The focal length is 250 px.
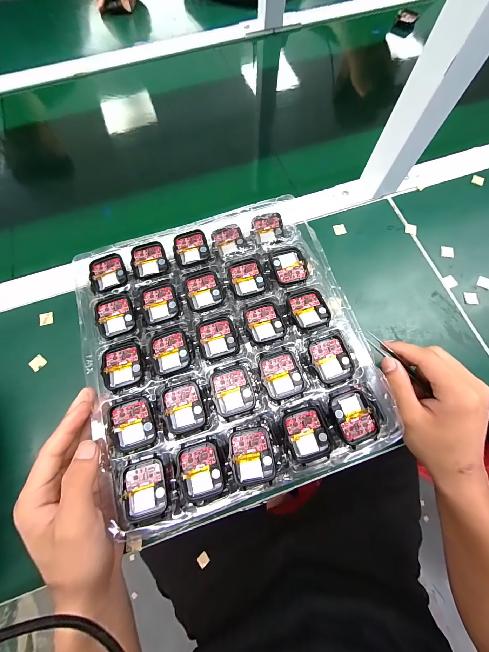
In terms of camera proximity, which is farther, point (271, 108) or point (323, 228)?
point (271, 108)

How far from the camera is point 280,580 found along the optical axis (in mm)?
374

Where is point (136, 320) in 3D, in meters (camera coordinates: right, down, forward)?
(-0.114, -0.006, 0.262)

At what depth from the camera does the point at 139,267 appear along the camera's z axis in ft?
0.930

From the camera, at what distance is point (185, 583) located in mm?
389

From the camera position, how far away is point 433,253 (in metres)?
0.338

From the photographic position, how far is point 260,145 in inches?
28.14

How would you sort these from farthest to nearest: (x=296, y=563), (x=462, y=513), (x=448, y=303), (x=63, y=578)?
(x=296, y=563) → (x=448, y=303) → (x=462, y=513) → (x=63, y=578)

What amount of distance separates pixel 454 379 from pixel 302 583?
37.5 centimetres

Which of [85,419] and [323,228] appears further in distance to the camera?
[323,228]

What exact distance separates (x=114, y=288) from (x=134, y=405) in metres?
0.131

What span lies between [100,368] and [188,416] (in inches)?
3.92

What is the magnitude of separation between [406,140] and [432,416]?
299mm

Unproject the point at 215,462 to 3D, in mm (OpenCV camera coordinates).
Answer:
(-26, 120, 219)

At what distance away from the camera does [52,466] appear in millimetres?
205

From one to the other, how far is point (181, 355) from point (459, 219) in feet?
1.388

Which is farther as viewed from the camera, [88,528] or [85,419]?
[85,419]

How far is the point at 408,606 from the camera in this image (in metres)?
0.341

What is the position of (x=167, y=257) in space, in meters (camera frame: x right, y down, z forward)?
(-0.089, -0.079, 0.287)

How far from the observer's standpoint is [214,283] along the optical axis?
0.905 feet

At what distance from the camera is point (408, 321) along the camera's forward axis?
1.013 ft

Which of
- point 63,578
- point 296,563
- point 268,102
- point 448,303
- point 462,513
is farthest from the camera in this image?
point 268,102

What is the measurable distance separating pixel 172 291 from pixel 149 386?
0.337ft
